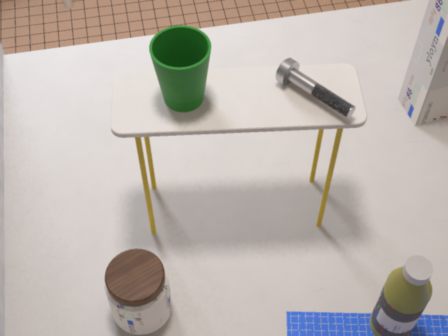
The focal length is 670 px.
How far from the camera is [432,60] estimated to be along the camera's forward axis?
942 mm

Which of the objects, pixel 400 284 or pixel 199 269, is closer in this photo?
pixel 400 284

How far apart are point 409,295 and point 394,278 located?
0.02 meters

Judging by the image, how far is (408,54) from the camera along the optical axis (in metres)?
1.14

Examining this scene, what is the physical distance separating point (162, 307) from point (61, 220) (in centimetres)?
22.5

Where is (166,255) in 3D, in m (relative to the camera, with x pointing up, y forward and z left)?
(-0.119, 0.912, 0.078)

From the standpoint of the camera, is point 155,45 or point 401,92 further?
point 401,92

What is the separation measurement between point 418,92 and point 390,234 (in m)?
0.23

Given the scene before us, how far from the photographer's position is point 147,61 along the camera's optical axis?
44.33 inches

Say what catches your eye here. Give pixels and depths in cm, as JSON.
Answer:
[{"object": "jar", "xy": [138, 291], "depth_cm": 77.7}, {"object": "bottle", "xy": [402, 298], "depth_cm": 74.6}]

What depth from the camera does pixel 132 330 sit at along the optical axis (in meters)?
0.83

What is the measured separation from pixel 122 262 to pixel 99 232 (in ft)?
0.48

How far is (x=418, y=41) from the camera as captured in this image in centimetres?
96.6

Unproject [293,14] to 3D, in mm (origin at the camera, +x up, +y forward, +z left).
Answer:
(507, 2216, -230)

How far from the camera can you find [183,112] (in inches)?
29.73

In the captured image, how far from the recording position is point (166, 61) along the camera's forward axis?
0.75m

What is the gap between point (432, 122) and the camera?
1.05m
